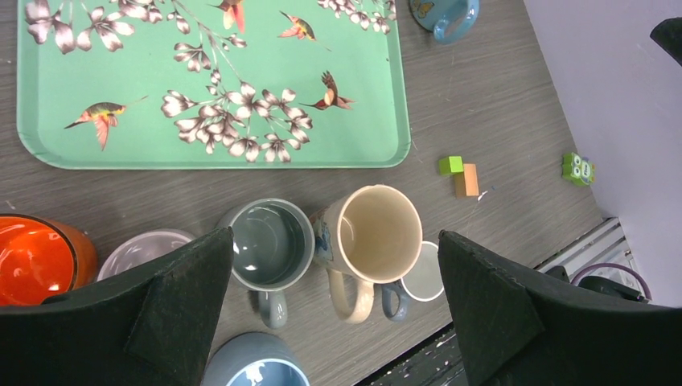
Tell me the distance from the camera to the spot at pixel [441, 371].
0.491 m
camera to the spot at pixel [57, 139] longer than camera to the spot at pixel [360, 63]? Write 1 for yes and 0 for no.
0
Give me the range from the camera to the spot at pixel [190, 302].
0.106 m
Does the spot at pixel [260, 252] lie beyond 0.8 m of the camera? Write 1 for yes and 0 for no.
0
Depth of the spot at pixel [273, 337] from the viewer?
0.396 m
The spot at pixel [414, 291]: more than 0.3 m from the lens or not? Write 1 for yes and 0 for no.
1
